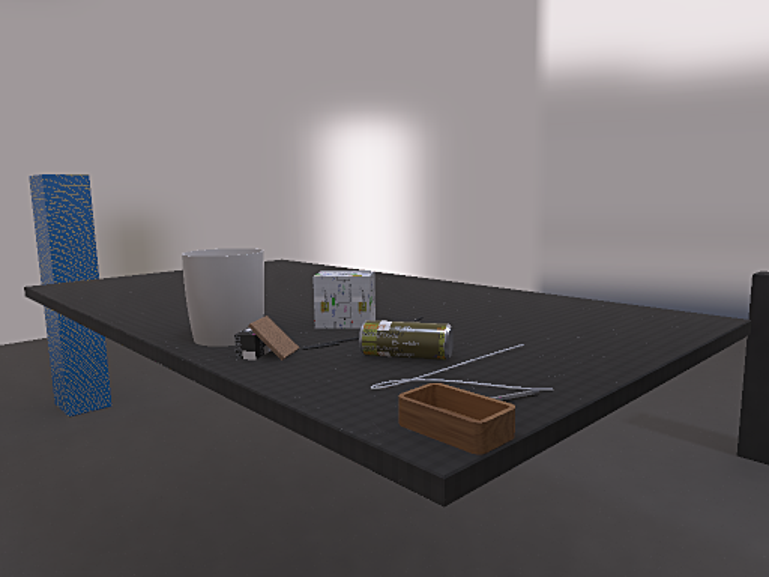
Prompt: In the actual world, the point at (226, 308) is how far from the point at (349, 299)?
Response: ~22.4 cm

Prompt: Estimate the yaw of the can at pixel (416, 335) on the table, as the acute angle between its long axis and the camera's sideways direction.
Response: ~16°

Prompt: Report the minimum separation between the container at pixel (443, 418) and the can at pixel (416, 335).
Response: ~17.6 cm

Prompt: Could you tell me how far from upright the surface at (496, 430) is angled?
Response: ~0°

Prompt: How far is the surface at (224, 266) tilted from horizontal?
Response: ~89°

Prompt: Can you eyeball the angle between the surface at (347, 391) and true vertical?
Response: ~90°

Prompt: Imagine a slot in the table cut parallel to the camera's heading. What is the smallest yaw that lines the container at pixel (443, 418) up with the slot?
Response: ~44°

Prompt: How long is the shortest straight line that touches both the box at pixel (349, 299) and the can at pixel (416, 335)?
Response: ~14.4 cm

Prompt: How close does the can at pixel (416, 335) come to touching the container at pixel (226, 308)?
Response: ~20.3 cm

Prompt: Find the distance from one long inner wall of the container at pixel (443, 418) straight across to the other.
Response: ~5.4 cm

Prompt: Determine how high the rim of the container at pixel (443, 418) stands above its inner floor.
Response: ~2.6 cm

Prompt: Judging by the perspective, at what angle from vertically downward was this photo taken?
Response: ~81°

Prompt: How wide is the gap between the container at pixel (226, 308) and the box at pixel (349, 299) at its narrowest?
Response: ~8.9 cm

